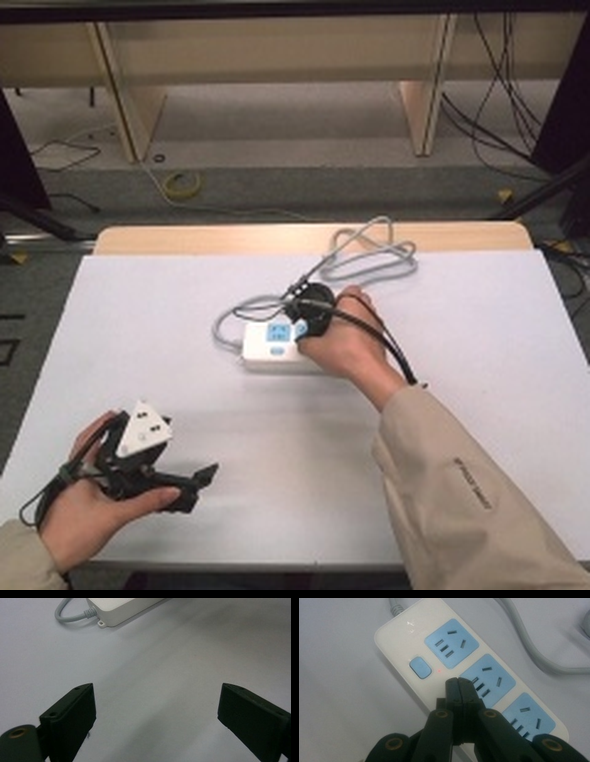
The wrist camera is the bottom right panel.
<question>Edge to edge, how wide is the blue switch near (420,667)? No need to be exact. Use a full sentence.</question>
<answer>Measured across, the blue switch near (420,667) comes to 1 centimetre.</answer>
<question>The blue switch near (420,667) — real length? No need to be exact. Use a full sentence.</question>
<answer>Judging from the image, the blue switch near (420,667) is about 2 centimetres long.</answer>
